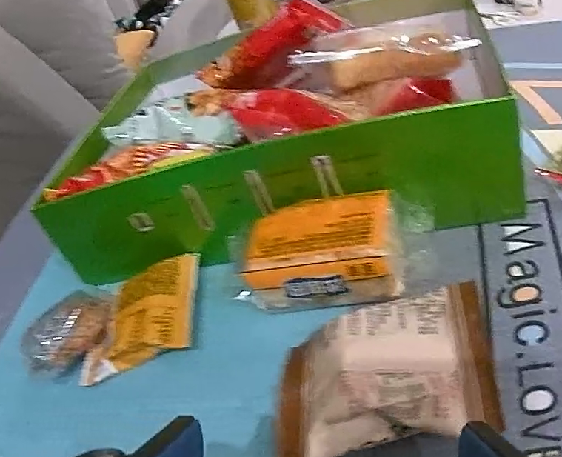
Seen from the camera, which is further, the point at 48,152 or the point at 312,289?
the point at 48,152

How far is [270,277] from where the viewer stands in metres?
0.25

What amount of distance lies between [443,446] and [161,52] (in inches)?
32.33

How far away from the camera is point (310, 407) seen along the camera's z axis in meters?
0.20

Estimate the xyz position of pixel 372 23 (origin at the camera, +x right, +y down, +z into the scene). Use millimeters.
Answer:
(68, -162, 406)

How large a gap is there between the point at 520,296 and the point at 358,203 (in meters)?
0.09

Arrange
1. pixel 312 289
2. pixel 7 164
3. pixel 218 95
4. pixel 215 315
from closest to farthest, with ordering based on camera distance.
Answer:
pixel 312 289 < pixel 215 315 < pixel 218 95 < pixel 7 164

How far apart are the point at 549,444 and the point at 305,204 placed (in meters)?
0.16

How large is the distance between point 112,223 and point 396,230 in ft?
0.54

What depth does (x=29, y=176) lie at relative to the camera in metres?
0.68

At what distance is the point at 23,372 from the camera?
1.019 feet

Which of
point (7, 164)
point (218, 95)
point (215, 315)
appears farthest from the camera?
point (7, 164)

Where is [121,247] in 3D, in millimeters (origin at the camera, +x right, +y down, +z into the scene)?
(-96, 10, 322)

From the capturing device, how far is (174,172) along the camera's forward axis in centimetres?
27.8

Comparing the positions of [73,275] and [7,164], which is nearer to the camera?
[73,275]

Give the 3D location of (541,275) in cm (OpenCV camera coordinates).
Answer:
(11.7, 1.9, 22.7)

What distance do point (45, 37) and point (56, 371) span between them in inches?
18.47

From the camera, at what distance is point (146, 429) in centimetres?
24.2

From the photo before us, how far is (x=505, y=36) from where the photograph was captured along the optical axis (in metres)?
0.43

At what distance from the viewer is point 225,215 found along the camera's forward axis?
11.50 inches

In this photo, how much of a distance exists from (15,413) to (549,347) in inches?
11.28

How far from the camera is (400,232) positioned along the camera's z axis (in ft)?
0.80

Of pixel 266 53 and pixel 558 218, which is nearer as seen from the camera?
pixel 558 218
